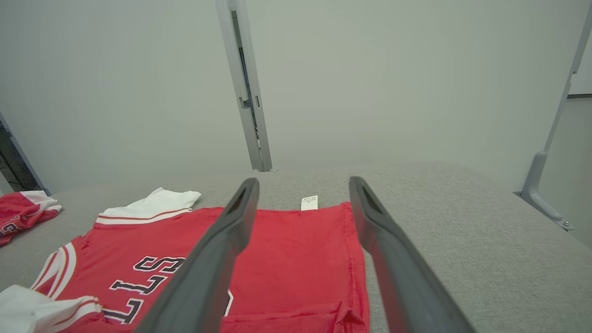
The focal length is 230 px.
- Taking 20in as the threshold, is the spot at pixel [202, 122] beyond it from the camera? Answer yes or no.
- yes
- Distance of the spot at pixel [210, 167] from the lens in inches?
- 33.9in
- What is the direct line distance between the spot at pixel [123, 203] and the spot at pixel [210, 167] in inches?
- 16.4in
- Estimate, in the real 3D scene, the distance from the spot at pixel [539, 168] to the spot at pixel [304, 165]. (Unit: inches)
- 31.6in
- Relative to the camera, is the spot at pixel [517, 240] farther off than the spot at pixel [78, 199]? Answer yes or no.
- no
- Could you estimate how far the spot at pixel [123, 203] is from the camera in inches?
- 17.7in
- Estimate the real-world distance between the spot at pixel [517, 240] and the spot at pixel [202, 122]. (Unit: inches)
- 32.5in
